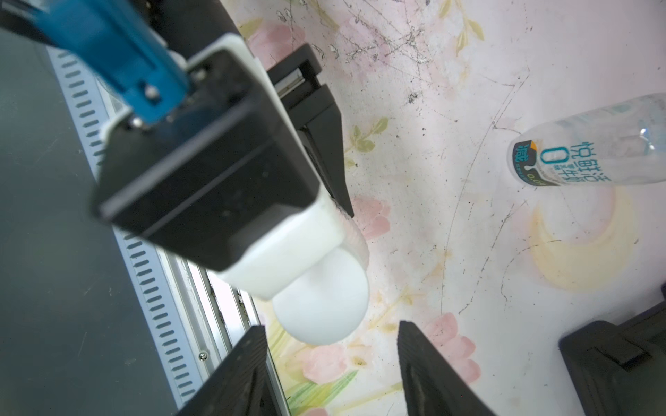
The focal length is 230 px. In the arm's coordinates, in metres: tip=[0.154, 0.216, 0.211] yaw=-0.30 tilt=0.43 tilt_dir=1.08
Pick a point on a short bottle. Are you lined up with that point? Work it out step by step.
Short bottle: at (583, 151)
Going straight down, the gripper lands at: (331, 336)
Error right in the picture ≈ 0.240 m
Error up in the picture ≈ 0.091 m
Picture right, in the arm's axes = (cos(yaw), sin(yaw)) = (cos(-0.30), sin(-0.30)) = (0.955, -0.296)
Picture up, in the arm's axes = (-sin(yaw), cos(yaw)) = (0.296, 0.955)
Move = error right * picture right + error up * picture up = 0.240 * (0.955, -0.296) + 0.091 * (0.296, 0.955) = (0.256, 0.016) m
Goal = tip + move = (0.154, 0.216) + (0.256, 0.016) = (0.410, 0.232) m
Length of the move = sqrt(0.256^2 + 0.016^2) = 0.256 m
Lined up (within 0.02 m)? 0.256 >= 0.02, so no
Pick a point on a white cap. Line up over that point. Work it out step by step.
White cap: at (324, 299)
Going straight down, the gripper lands at: (331, 336)
Error right in the picture ≈ -0.003 m
Error up in the picture ≈ 0.018 m
Picture right, in the arm's axes = (cos(yaw), sin(yaw)) = (cos(-0.30), sin(-0.30)) = (0.955, -0.296)
Picture up, in the arm's axes = (-sin(yaw), cos(yaw)) = (0.296, 0.955)
Move = error right * picture right + error up * picture up = -0.003 * (0.955, -0.296) + 0.018 * (0.296, 0.955) = (0.002, 0.018) m
Goal = tip + move = (0.154, 0.216) + (0.002, 0.018) = (0.156, 0.234) m
Length of the move = sqrt(0.002^2 + 0.018^2) = 0.018 m
Lined up already (within 0.02 m)? 0.018 < 0.02, so yes
